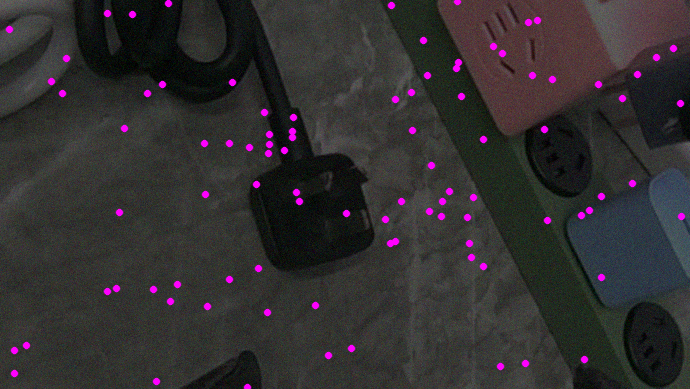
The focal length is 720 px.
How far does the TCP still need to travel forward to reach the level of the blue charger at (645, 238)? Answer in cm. The along-axis distance from the fingertips to the blue charger at (645, 238) works out to 10.1 centimetres.
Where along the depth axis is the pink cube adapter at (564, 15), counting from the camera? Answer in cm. The camera is separated from the pink cube adapter at (564, 15) by 23.5 centimetres.
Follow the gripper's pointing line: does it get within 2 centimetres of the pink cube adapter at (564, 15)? no
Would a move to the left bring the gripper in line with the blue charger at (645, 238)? no
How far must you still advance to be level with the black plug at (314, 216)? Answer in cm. The along-axis distance from the fingertips to the black plug at (314, 216) works out to 8.6 centimetres.
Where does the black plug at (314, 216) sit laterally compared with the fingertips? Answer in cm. Compared with the fingertips, the black plug at (314, 216) sits off to the side by 3.7 centimetres left.
